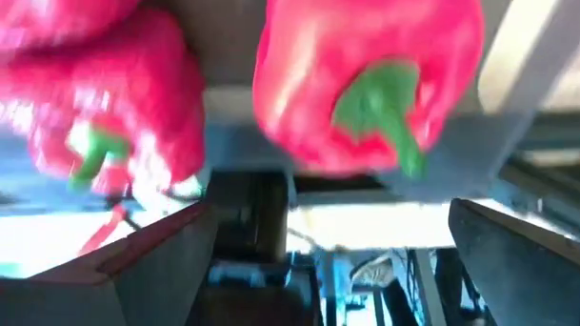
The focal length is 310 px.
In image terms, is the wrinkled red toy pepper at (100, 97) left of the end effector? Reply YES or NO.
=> YES
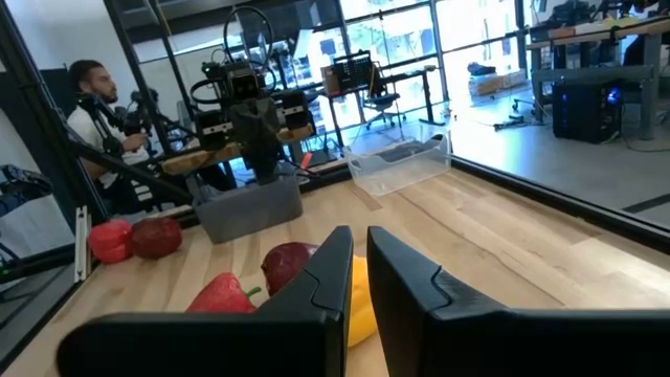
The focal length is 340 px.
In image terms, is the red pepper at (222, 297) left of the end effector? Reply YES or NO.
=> YES
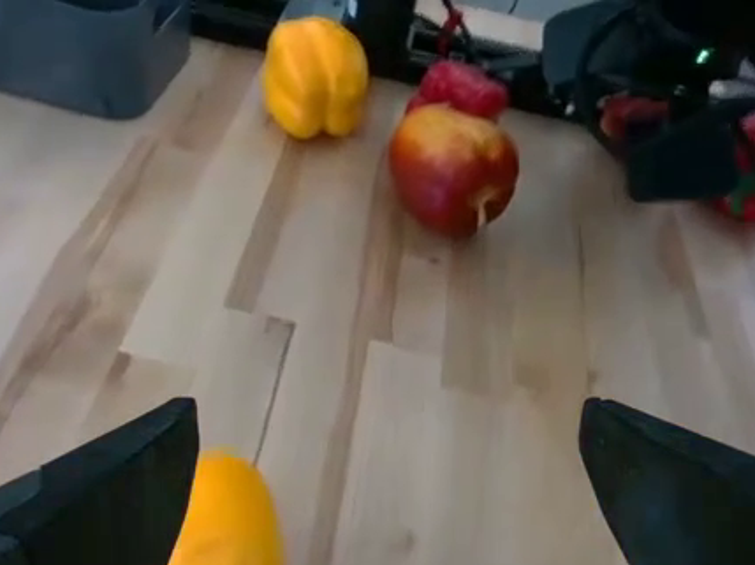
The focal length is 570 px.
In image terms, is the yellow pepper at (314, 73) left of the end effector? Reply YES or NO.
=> YES
